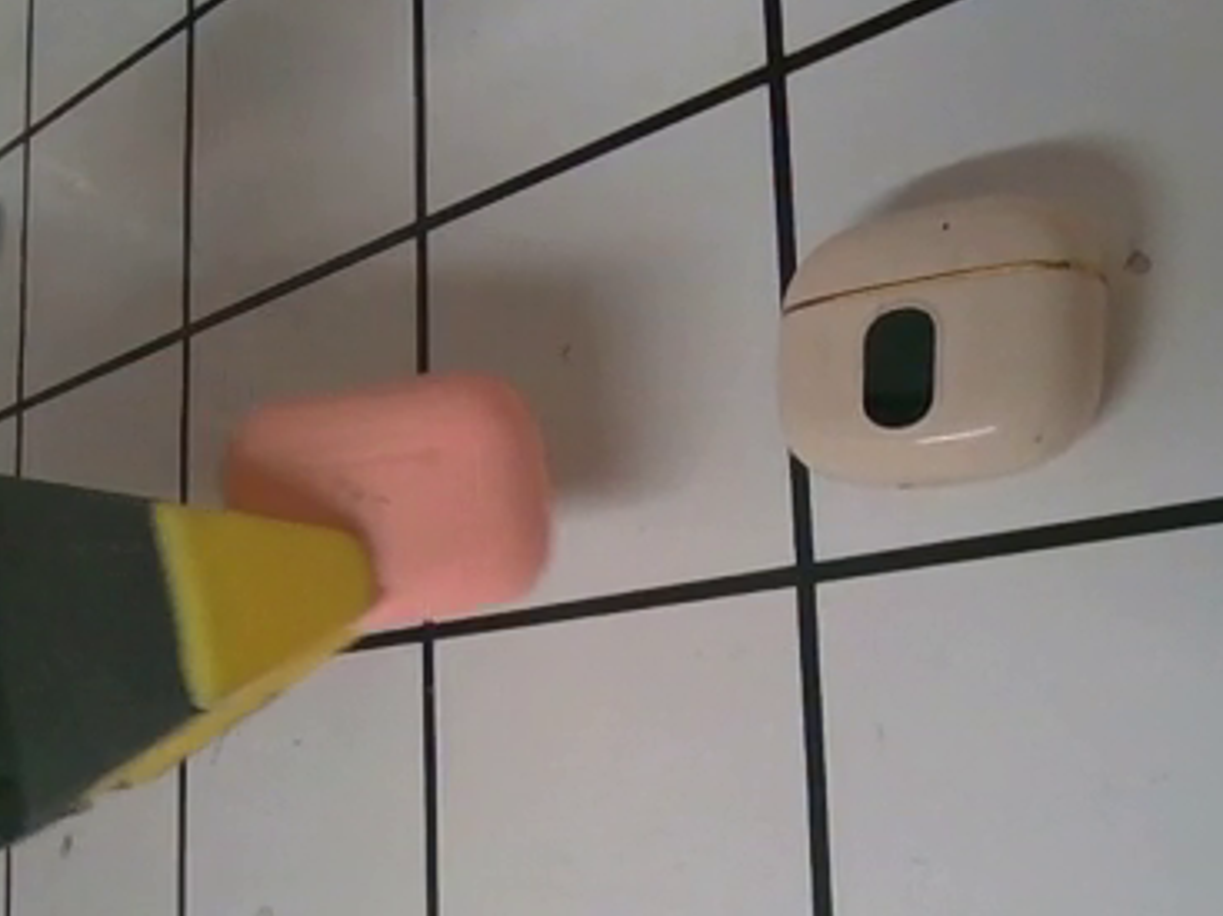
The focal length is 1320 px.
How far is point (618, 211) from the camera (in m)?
0.280
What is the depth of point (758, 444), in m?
0.252
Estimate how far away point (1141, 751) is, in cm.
20.2
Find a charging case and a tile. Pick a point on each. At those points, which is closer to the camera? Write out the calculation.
Charging case: at (941, 328), depth ~ 20.3 cm
Tile: at (621, 804), depth ~ 26.8 cm
Compare the depths: 20.3 < 26.8
Closer to the camera: charging case
